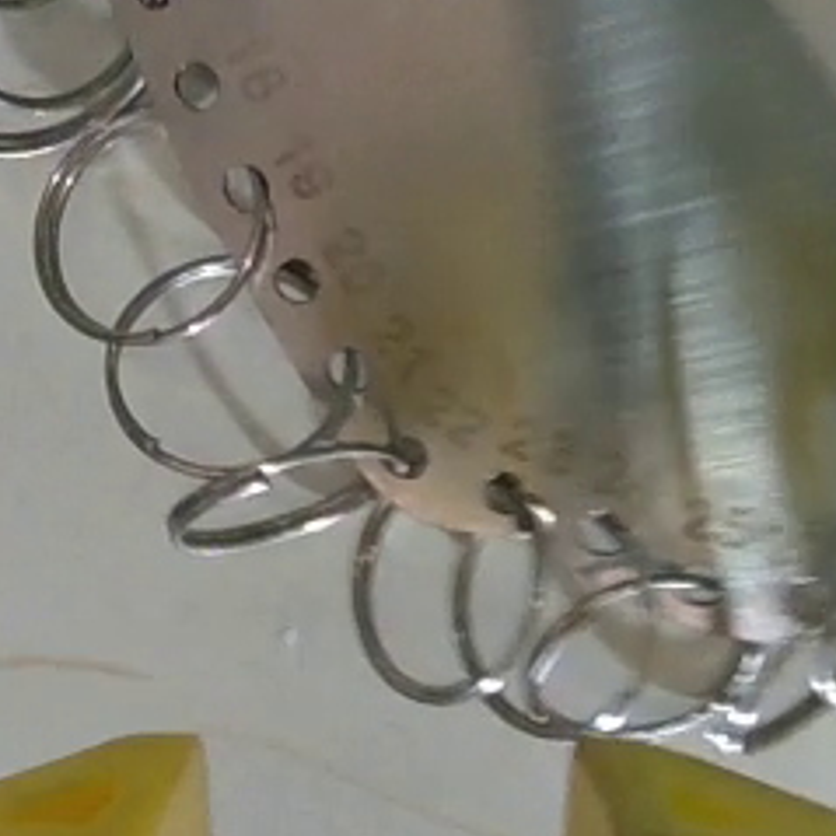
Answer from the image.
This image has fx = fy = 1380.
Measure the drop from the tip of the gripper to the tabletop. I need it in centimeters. The drop is 4.4 cm.
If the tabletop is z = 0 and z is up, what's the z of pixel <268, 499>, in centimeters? Its height is 0.0 cm.
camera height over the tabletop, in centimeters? It's 11.9 cm up.
